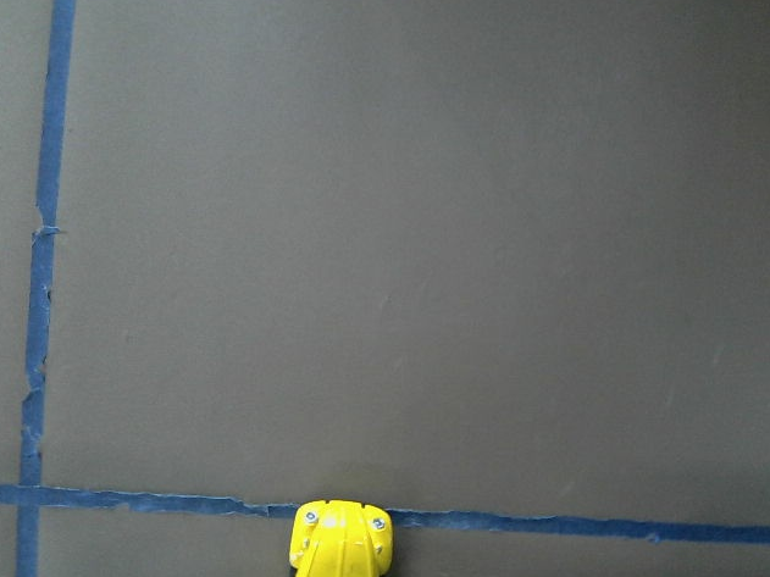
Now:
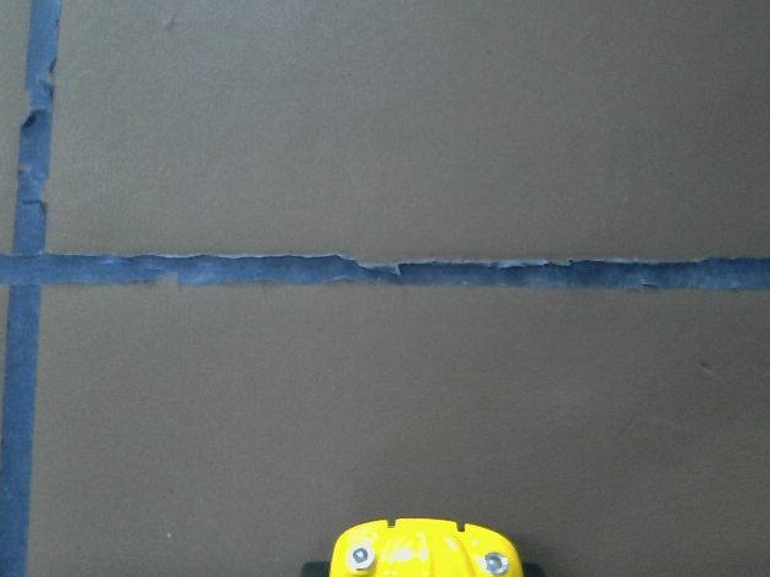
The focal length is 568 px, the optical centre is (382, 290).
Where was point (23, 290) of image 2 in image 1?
[27, 509]
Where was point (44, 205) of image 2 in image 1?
[40, 454]
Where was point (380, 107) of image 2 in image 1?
[264, 405]
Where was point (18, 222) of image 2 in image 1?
[23, 465]
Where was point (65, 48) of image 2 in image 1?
[53, 347]
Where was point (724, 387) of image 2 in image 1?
out of view
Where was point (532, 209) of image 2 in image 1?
[353, 476]
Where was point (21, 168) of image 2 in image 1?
[23, 428]
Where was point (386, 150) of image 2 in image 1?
[266, 433]
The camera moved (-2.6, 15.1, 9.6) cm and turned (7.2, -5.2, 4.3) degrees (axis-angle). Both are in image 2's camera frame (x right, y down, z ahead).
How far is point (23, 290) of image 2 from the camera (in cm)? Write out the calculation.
In image 1: (27, 509)
Lens distortion: small
With the camera's turn undone = (27, 509) rotated by (-7.2, 5.2, -4.3) degrees = (96, 607)
Parallax in y = 607 - 290 = 317 px
Pixels from centre = 607 - 290 = 317 px
Depth = (focal length * move down - pixels from centre * move ahead) / parallax = (568 * 15.1 - 317 * 9.6) / 317 = (8576.8 - 3043.2) / 317 = 5533.6 / 317 = 17.5 cm
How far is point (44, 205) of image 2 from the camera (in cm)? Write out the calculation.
In image 1: (40, 454)
Lens distortion: small
With the camera's turn undone = (40, 454) rotated by (-7.2, 5.2, -4.3) degrees = (108, 548)
Parallax in y = 548 - 205 = 343 px
Pixels from centre = 548 - 290 = 258 px
Depth = (focal length * move down - pixels from centre * move ahead) / parallax = (568 * 15.1 - 258 * 9.6) / 343 = (8576.8 - 2476.8) / 343 = 6100 / 343 = 17.8 cm
